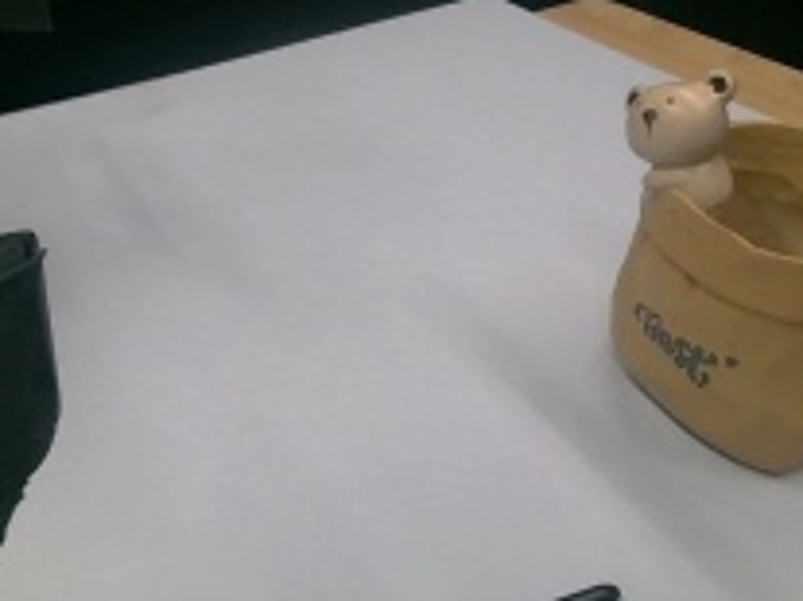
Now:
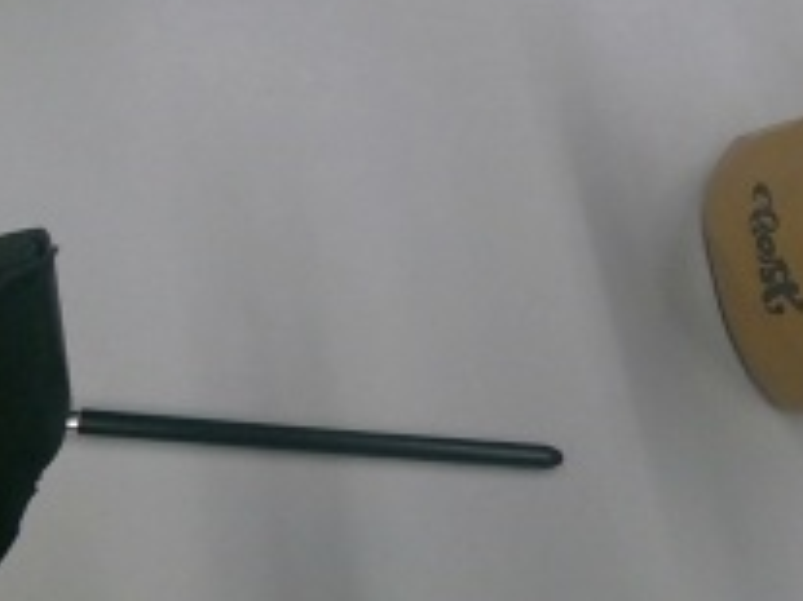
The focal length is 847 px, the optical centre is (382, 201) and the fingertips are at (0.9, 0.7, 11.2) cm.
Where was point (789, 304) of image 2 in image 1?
[706, 366]
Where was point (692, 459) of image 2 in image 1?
[732, 547]
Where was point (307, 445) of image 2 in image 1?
out of view
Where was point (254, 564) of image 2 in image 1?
out of view
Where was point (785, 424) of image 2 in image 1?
[788, 486]
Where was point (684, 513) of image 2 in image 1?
[755, 594]
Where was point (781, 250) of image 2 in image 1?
[673, 332]
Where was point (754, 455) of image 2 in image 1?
[775, 523]
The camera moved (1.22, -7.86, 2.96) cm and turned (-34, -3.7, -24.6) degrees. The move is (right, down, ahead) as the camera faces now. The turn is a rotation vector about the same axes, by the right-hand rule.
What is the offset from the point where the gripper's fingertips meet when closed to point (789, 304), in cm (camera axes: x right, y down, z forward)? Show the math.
In image 1: (706, 366)
Lens distortion: small
With the camera's turn undone = (706, 366) rotated by (34, 3.7, 24.6) degrees = (784, 2)
Parallax in y = 2 - 304 = -302 px
Pixels from centre = 2 - 201 = -199 px
Depth = (focal length × move down - pixels from centre × move ahead) / parallax = (847 × (-7.86) - (-199) × 2.96) / (-302) = (-6657.42 - (-589.04)) / (-302) = -6068.38 / (-302) = 20.1 cm
Right of the camera = (x - centre x) × depth / focal length = (789 - 382) × 20.1 / 847 = 9.7 cm
Down from the camera = (y - centre y) × depth / focal length = (304 - 201) × 20.1 / 847 = 2.4 cm
From the fingertips = (right, down, depth) - fingertips = (9.7, 2.4, 20.1) - (0.9, 0.7, 11.2) = (8.8, 1.7, 8.9) cm
Between the fingers? no
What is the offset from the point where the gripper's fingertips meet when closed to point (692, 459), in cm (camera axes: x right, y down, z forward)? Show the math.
In image 1: (732, 547)
Lens distortion: small
With the camera's turn undone = (732, 547) rotated by (34, 3.7, 24.6) degrees = (698, 158)
Parallax in y = 158 - 459 = -301 px
Pixels from centre = 158 - 201 = -43 px
Depth = (focal length × move down - pixels from centre × move ahead) / parallax = (847 × (-7.86) - (-43) × 2.96) / (-301) = (-6657.42 - (-127.28)) / (-301) = -6530.14 / (-301) = 21.7 cm
Right of the camera = (x - centre x) × depth / focal length = (692 - 382) × 21.7 / 847 = 7.9 cm
Down from the camera = (y - centre y) × depth / focal length = (459 - 201) × 21.7 / 847 = 6.6 cm
From the fingertips = (right, down, depth) - fingertips = (7.9, 6.6, 21.7) - (0.9, 0.7, 11.2) = (7.0, 5.9, 10.5) cm
Between the fingers? no
